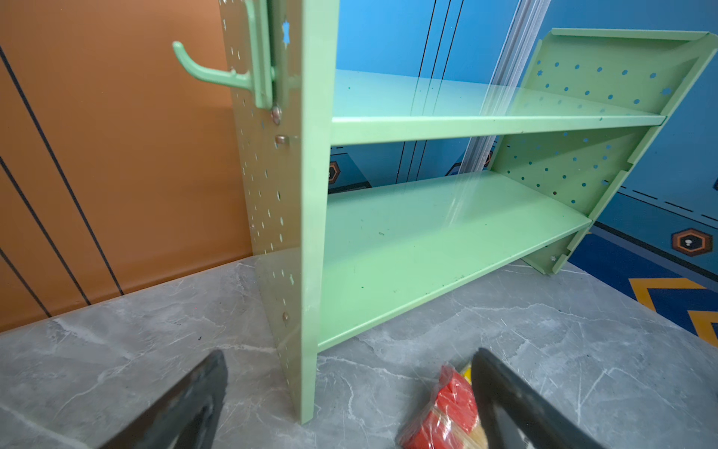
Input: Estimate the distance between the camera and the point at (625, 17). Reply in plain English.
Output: Depth: 44.6 cm.
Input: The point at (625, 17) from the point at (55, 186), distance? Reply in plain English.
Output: Looks like 88.3 cm.
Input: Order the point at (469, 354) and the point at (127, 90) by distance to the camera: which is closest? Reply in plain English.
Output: It looks like the point at (127, 90) is nearer.
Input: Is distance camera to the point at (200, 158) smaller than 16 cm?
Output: nope
